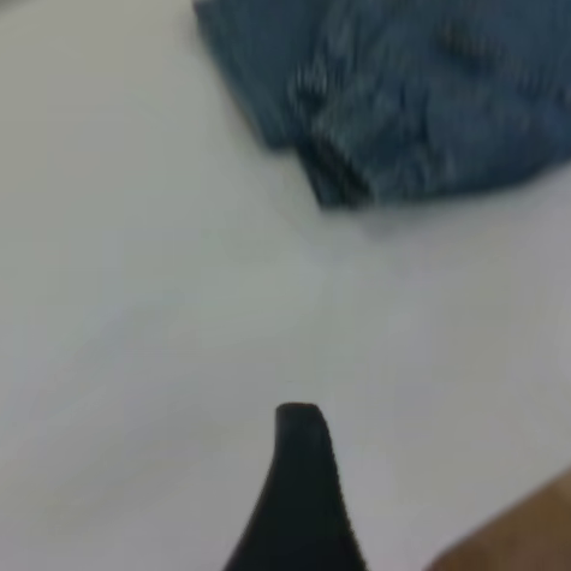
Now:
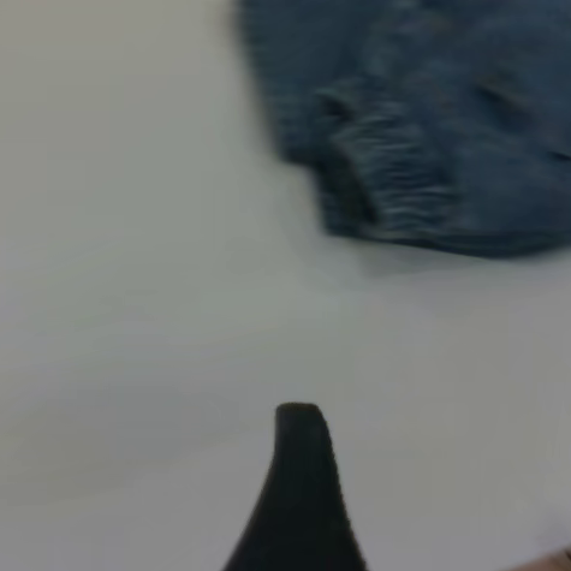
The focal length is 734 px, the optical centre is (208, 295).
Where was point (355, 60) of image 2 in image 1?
[318, 41]
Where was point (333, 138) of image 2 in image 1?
[313, 120]
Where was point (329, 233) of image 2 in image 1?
[324, 209]
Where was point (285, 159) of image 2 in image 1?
[271, 149]
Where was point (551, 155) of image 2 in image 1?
[518, 93]
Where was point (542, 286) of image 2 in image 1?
[536, 216]
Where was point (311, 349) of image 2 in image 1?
[331, 321]
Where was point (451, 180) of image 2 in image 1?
[428, 138]
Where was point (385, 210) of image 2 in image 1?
[371, 179]
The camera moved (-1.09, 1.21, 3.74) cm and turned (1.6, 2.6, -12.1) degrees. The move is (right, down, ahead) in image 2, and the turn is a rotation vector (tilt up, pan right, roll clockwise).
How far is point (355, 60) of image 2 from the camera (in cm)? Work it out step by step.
In image 1: (318, 41)
Lens distortion: small
With the camera's turn undone = (318, 41) rotated by (-1.6, -2.6, 12.1) degrees = (331, 90)
Parallax in y = 90 - 60 = 30 px
Pixels from centre = 90 - 295 = -205 px
Depth = (focal length * move down - pixels from centre * move ahead) / parallax = (734 * 1.21 - (-205) * 3.74) / 30 = (888.14 - (-766.7)) / 30 = 1654.84 / 30 = 55.2 cm
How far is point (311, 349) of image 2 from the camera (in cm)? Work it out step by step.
In image 1: (331, 321)
Lens distortion: small
With the camera's turn undone = (331, 321) rotated by (-1.6, -2.6, 12.1) degrees = (287, 363)
Parallax in x = 287 - 311 = -24 px
Pixels from centre = 287 - 208 = 79 px
Depth = (focal length * move right - pixels from centre * move ahead) / parallax = (734 * (-1.09) - 79 * 3.74) / (-24) = (-800.06 - 295.46) / (-24) = -1095.52 / (-24) = 45.6 cm
